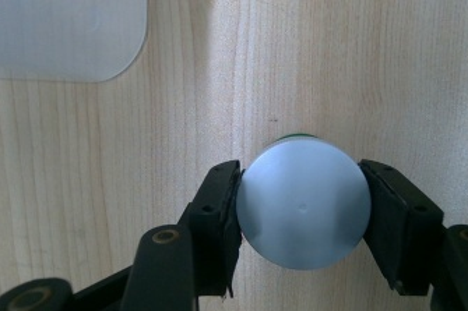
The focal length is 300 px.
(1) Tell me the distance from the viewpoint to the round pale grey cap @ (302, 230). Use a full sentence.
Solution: The z-distance from the camera to the round pale grey cap @ (302, 230) is 8.6 cm.
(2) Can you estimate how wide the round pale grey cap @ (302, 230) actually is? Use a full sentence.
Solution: The width across the round pale grey cap @ (302, 230) works out to 3.8 cm.
